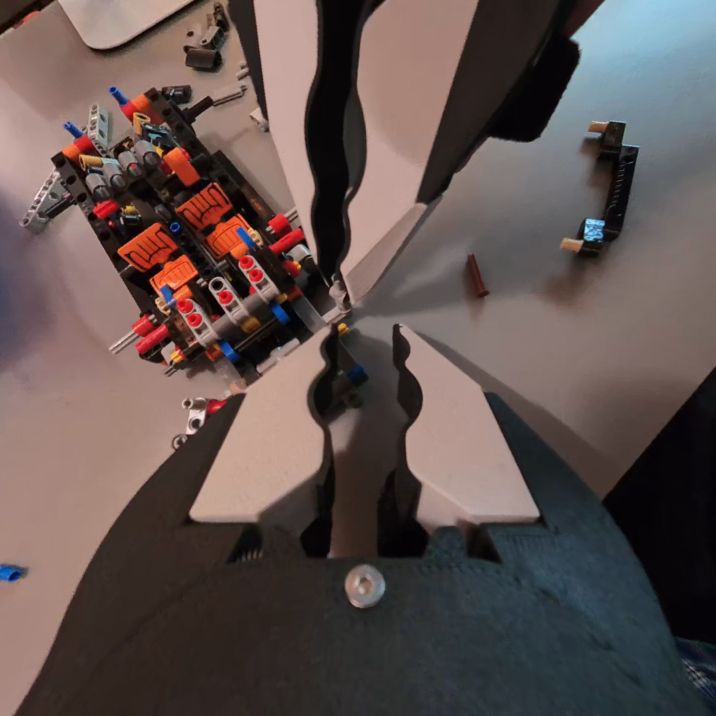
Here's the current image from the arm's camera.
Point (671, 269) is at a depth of 148 millimetres.
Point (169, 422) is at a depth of 168 millimetres.
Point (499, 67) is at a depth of 63 millimetres.
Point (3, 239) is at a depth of 230 millimetres.
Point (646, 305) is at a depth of 145 millimetres.
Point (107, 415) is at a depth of 175 millimetres.
